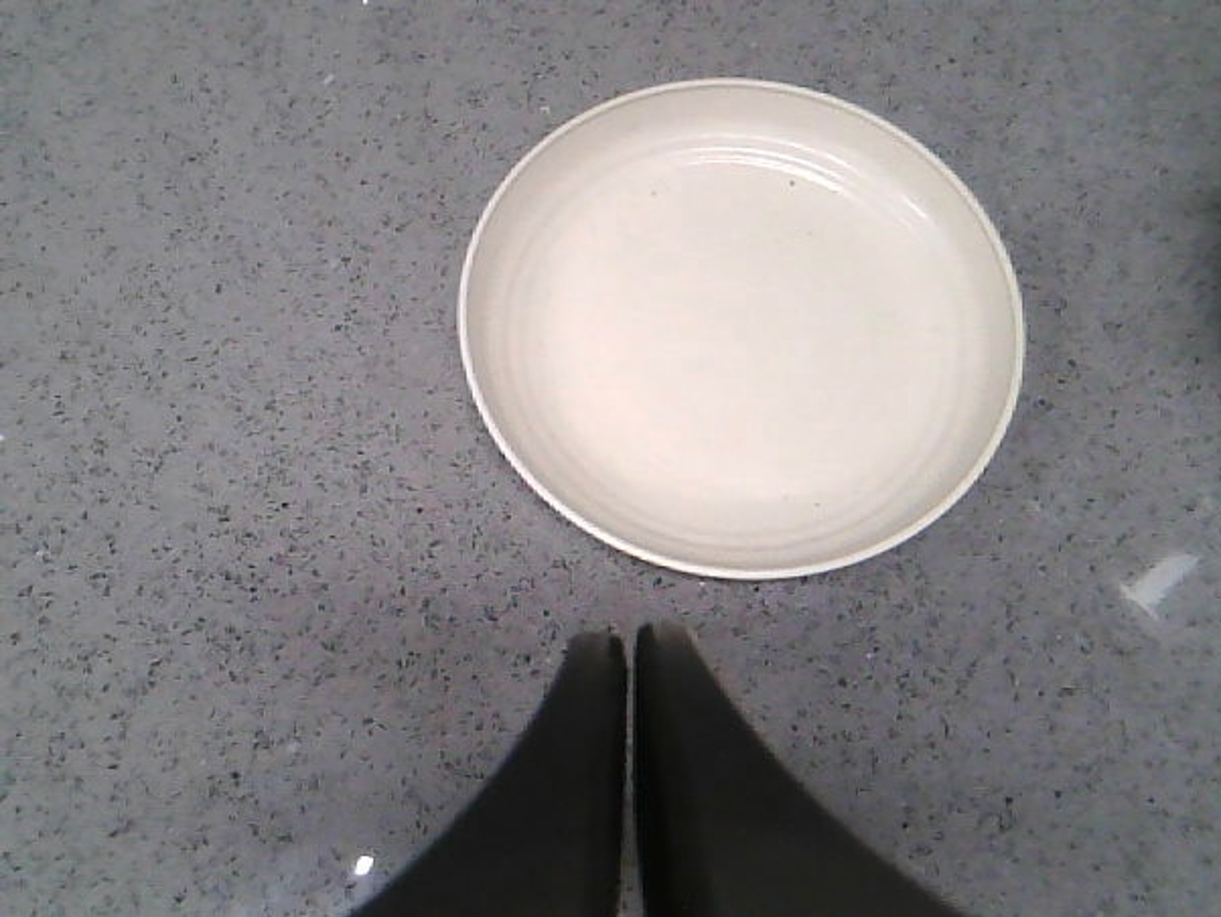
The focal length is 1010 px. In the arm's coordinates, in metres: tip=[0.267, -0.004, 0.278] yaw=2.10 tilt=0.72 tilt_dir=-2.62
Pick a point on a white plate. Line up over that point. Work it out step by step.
White plate: pixel (741, 315)
Where the gripper would land: (605, 769)
Gap right in the image ≈ 0.048 m
Gap up in the image ≈ 0.158 m
Image right, in the arm's axes = (cos(yaw), sin(yaw)) = (cos(2.10), sin(2.10)) = (-0.505, 0.863)
Image up, in the arm's axes = (-sin(yaw), cos(yaw)) = (-0.863, -0.505)
Move = gap right · image right + gap up · image up = 0.048 · (-0.505, 0.863) + 0.158 · (-0.863, -0.505) = (-0.161, -0.038) m
New position = tip + move = (0.267, -0.004) + (-0.161, -0.038) = (0.106, -0.042) m
Length of the move = √((-0.161)² + (-0.038)²) = 0.165 m
Lined up to begin with (within 0.02 m)? 0.165 ≥ 0.02, so no
